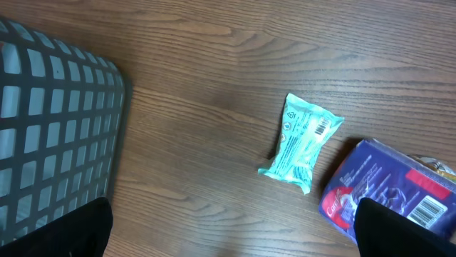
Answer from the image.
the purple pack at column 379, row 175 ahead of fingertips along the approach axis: 14.0 centimeters
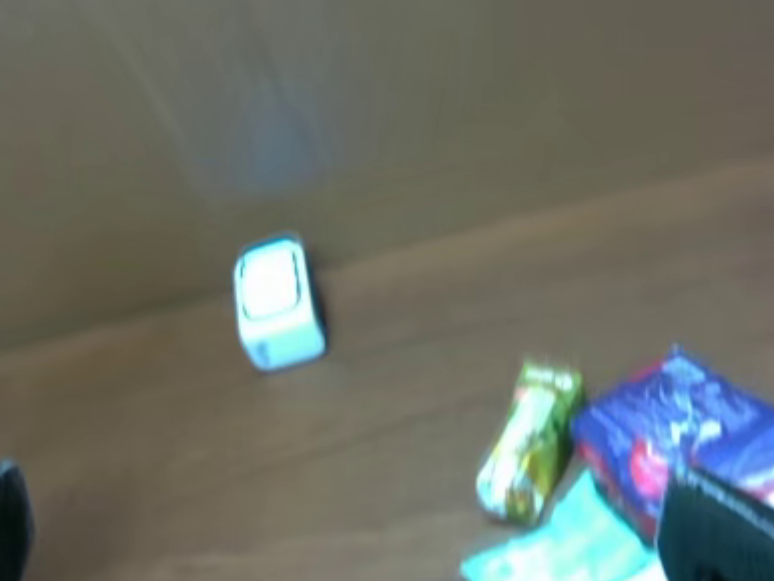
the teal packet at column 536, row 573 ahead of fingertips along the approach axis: 26.4 centimeters
